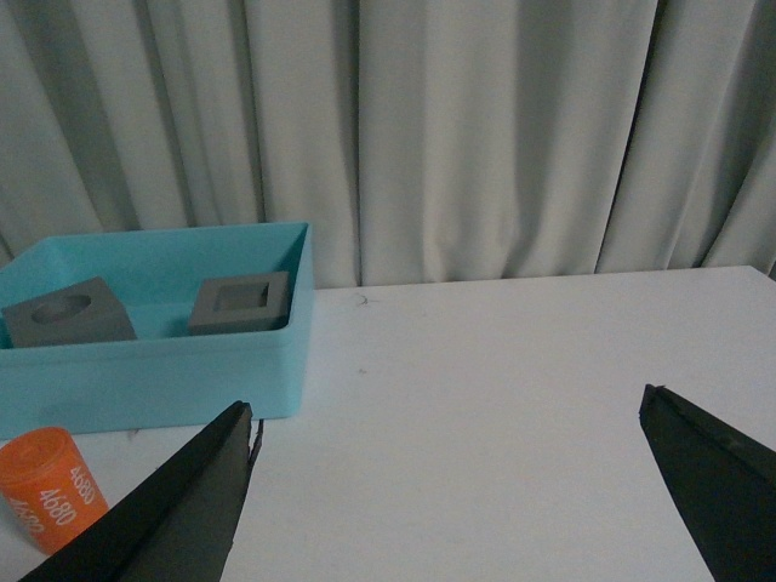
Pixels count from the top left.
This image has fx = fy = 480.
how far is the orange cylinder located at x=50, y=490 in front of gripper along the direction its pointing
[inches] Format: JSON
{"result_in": 5.0}
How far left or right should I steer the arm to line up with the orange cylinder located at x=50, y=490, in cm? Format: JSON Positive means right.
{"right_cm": -22.6}
